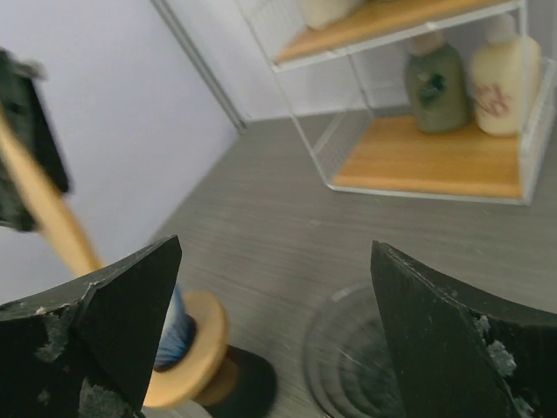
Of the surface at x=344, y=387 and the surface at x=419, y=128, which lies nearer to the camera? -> The surface at x=344, y=387
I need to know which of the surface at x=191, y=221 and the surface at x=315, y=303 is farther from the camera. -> The surface at x=191, y=221
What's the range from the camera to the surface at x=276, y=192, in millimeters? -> 694 mm
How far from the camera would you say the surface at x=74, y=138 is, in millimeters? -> 749 mm
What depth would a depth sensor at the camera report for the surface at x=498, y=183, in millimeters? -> 444 mm
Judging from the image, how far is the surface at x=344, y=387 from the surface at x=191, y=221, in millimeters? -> 601 mm
